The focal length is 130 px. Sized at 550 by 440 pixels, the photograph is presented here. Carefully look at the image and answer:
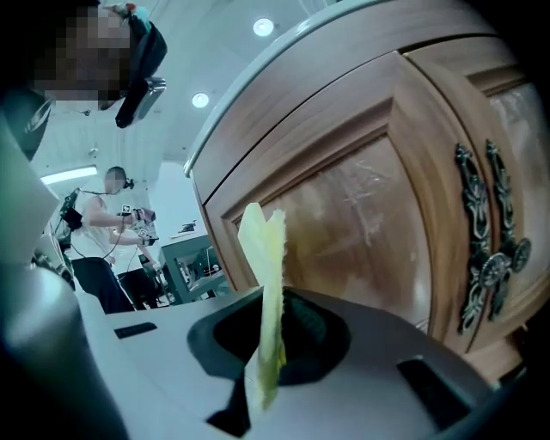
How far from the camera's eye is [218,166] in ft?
0.472

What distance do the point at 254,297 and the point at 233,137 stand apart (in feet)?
0.497

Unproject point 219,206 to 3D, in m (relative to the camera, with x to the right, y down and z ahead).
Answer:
(-0.071, -0.018, 0.158)

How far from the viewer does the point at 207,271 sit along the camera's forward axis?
6.997 feet

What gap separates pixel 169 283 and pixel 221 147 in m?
1.418

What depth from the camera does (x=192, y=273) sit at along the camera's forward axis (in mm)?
1006

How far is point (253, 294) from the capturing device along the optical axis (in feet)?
0.291

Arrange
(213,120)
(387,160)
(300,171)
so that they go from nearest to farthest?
(387,160) < (300,171) < (213,120)

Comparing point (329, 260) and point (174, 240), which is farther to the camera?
point (174, 240)

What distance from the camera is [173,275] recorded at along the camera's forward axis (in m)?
0.609

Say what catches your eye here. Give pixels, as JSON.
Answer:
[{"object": "cloth", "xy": [265, 284]}]

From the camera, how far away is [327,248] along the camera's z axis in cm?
9.3

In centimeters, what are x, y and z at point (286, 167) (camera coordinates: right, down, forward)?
(0.9, -4.2, 9.6)

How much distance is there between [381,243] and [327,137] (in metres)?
0.077

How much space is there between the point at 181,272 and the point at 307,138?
890 mm

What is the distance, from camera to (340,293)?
0.298 feet

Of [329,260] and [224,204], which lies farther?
[224,204]

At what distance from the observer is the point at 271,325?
0.082 meters
